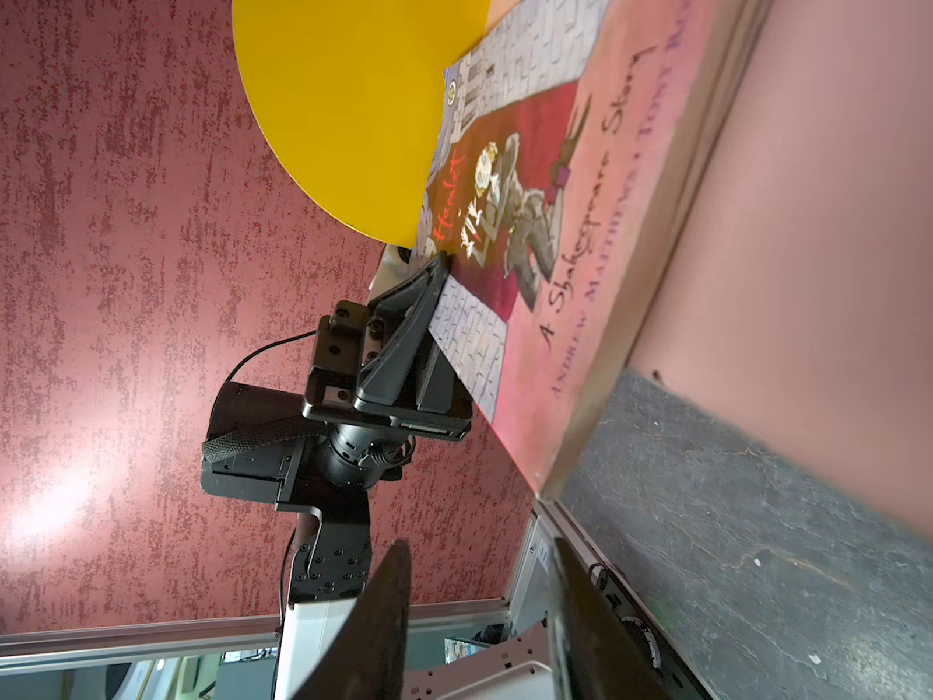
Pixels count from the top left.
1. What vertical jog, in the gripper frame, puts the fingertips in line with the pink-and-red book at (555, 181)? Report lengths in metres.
Up: 0.075 m.
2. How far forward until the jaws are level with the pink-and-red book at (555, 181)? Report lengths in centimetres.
Around 5.3 cm.
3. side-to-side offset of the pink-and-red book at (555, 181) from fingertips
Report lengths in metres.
Right: 0.025 m.
